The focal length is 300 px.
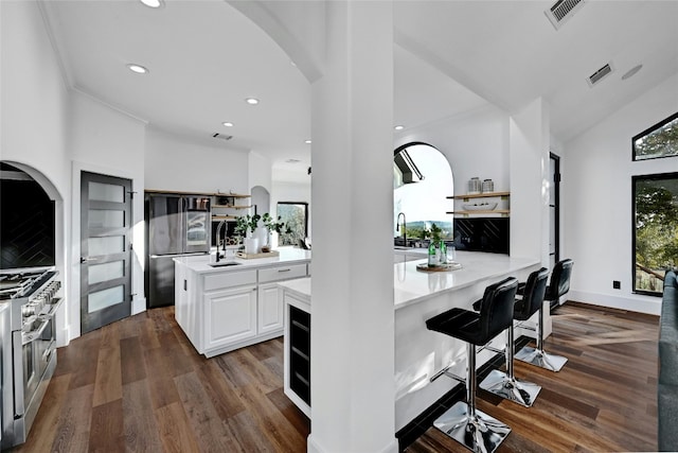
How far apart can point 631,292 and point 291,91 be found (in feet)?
18.4

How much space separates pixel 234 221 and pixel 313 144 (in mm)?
4749

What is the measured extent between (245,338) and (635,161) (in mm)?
5862

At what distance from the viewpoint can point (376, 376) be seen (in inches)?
61.0

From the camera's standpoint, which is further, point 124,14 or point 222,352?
point 222,352

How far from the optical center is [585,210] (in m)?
4.83

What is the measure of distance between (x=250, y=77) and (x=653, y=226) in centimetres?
577

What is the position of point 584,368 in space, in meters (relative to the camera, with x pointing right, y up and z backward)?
(2.25, -1.30, -2.75)

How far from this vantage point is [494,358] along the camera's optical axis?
287 cm

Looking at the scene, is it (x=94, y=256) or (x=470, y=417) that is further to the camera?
(x=94, y=256)

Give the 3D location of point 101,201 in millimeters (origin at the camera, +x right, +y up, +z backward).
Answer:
(-3029, 324, -3816)

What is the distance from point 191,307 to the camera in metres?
3.14

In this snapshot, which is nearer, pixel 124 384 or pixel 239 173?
pixel 124 384

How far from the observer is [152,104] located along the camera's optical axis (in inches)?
153

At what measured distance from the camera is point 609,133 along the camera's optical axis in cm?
461

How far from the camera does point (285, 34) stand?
1.38 metres

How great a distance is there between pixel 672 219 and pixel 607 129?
1.54m

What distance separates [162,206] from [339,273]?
14.2 feet

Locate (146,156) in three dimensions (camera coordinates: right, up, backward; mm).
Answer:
(-3216, 1169, -5012)

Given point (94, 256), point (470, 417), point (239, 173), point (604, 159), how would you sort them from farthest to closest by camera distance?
point (239, 173) > point (604, 159) > point (94, 256) > point (470, 417)

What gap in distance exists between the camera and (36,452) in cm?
175

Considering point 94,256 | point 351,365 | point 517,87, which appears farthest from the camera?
point 94,256

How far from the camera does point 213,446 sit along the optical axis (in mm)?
1801
